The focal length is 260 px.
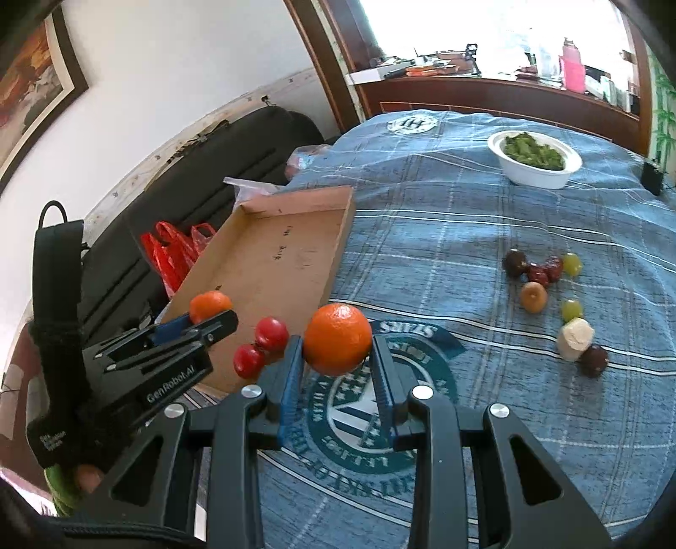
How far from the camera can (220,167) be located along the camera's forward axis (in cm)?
103.9

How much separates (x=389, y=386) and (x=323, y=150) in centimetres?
105.2

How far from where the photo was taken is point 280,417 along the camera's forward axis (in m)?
0.066

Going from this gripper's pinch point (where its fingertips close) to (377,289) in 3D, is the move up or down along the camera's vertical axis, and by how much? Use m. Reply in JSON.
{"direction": "up", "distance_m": 0.025}

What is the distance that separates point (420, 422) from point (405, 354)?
14.4cm

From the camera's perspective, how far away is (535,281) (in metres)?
0.187

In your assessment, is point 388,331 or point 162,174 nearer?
point 388,331

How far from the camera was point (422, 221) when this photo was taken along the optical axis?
12.05 inches

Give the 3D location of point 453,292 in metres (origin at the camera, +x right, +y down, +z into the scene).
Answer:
(0.111, 0.013, 0.227)

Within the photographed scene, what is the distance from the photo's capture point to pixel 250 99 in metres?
1.144

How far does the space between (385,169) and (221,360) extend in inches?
14.15

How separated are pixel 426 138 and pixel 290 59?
1323 mm

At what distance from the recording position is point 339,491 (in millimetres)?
142

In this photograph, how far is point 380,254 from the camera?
293 mm

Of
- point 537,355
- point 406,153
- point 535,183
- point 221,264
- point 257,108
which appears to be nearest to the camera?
point 537,355

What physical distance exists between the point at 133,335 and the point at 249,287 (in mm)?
173

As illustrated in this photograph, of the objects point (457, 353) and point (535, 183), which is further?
point (535, 183)

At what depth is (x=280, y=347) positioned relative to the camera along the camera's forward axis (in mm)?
229

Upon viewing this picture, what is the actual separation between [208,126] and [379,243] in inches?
51.32

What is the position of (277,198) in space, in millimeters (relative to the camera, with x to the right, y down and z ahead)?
(-92, -128, 395)

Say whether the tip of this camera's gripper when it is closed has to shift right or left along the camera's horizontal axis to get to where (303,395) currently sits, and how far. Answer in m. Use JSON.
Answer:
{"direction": "left", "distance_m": 0.028}

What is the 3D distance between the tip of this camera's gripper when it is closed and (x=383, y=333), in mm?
104

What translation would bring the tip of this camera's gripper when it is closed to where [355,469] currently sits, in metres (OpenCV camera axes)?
(0.014, 0.103, 0.023)

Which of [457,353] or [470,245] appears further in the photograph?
[470,245]

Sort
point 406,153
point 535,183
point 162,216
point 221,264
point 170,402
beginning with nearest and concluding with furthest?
point 170,402 < point 535,183 < point 221,264 < point 406,153 < point 162,216

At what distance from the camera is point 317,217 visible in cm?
37.6

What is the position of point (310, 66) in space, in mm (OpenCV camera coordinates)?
(-153, -1337, 1233)
